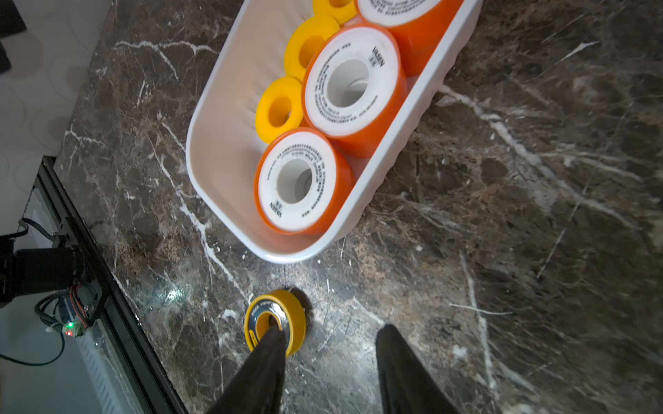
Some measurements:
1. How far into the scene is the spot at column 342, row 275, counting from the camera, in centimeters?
19.8 centimeters
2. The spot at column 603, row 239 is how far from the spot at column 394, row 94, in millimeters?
144 millimeters
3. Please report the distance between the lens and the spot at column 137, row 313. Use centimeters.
31.7 centimeters
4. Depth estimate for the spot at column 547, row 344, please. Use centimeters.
14.0 centimeters
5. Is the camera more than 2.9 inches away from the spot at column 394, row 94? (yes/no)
yes
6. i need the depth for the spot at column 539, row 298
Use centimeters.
14.3 centimeters
